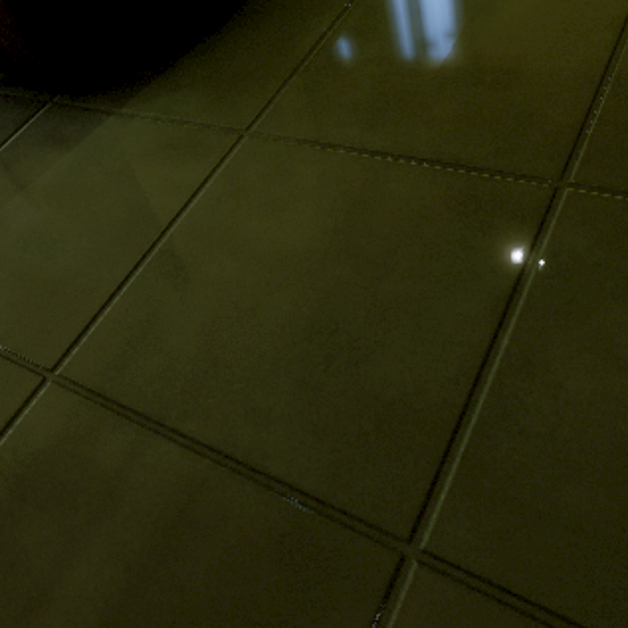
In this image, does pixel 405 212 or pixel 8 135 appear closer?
pixel 405 212

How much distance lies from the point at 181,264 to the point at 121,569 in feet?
1.33

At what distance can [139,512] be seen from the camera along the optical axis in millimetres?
681

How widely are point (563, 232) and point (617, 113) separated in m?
0.23

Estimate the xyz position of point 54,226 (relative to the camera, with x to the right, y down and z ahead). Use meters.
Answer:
(-0.43, -0.14, 1.00)

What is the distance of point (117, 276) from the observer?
2.96 feet

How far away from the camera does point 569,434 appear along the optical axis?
0.64m

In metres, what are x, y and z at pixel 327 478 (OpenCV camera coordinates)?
(0.01, 0.16, 0.66)

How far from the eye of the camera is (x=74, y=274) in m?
0.92

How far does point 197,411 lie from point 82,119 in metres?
0.73

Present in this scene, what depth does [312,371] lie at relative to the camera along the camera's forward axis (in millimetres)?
740

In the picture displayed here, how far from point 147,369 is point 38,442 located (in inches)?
6.1

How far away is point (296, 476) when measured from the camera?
67cm

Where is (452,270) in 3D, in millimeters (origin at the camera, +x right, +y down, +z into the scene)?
(167, -56, 784)

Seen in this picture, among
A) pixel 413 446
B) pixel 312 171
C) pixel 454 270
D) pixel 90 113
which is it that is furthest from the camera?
pixel 90 113

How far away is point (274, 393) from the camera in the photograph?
0.73m

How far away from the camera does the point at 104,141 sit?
1120mm

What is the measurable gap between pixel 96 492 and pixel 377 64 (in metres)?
0.81

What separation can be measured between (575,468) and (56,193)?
89 cm

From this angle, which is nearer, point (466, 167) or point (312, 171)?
point (466, 167)

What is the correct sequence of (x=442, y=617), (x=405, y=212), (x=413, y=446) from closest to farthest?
(x=442, y=617)
(x=413, y=446)
(x=405, y=212)

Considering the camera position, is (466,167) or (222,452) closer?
(222,452)

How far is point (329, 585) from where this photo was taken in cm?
60
